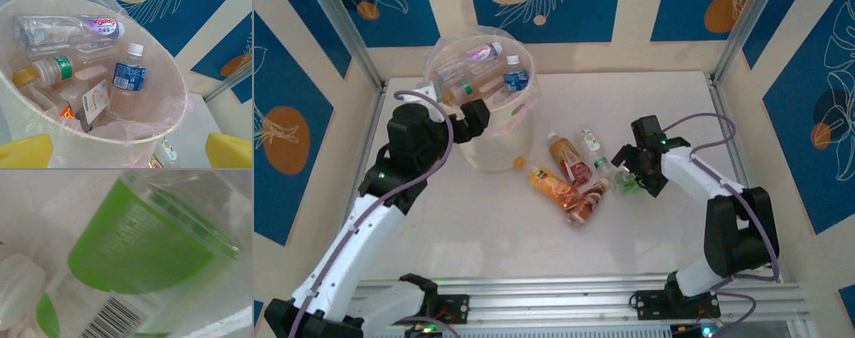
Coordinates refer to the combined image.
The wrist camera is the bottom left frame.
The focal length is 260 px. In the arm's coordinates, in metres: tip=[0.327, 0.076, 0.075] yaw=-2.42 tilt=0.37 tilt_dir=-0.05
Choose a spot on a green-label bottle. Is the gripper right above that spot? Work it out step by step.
Green-label bottle: at (155, 243)
Going straight down, the gripper lands at: (126, 318)
Error right in the image ≈ 0.010 m
Error up in the image ≈ 0.030 m
Image right, in the arm's axes = (cos(yaw), sin(yaw)) = (cos(-2.42), sin(-2.42)) = (-0.751, -0.661)
Image up, in the arm's axes = (-sin(yaw), cos(yaw)) = (0.661, -0.751)
Move = error right × image right + error up × image up = 0.010 × (-0.751, -0.661) + 0.030 × (0.661, -0.751) = (0.012, -0.029) m
Goal = tip + move = (0.327, 0.076) + (0.012, -0.029) = (0.339, 0.047) m
Length of the move = √(0.012² + (-0.029)²) = 0.031 m
Lined up (within 0.02 m)? 0.031 ≥ 0.02, so no
